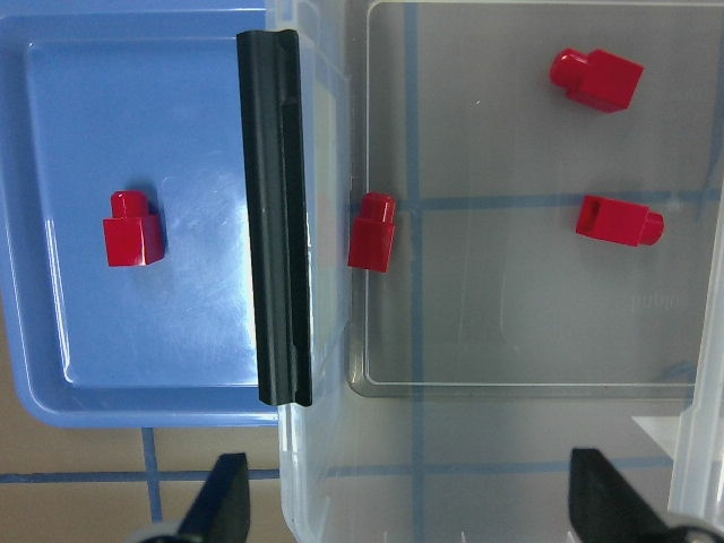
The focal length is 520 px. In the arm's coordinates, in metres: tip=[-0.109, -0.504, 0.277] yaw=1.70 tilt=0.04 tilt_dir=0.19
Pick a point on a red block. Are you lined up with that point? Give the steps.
Red block: pixel (600, 79)
Spot straight below the gripper: (381, 293)
Offset right in the image: about 0.156 m
Offset up in the image: about 0.158 m
Image right, in the arm's axes = (cos(yaw), sin(yaw)) = (cos(1.70), sin(1.70)) = (-0.129, 0.992)
Image up, in the arm's axes = (-sin(yaw), cos(yaw)) = (-0.992, -0.129)
Move = offset right * image right + offset up * image up = 0.156 * (-0.129, 0.992) + 0.158 * (-0.992, -0.129) = (-0.177, 0.134) m
Goal = tip + move = (-0.109, -0.504) + (-0.177, 0.134) = (-0.286, -0.370) m
Length of the move = sqrt((-0.177)^2 + 0.134^2) = 0.222 m
Lined up (within 0.02 m)? 0.222 >= 0.02, so no
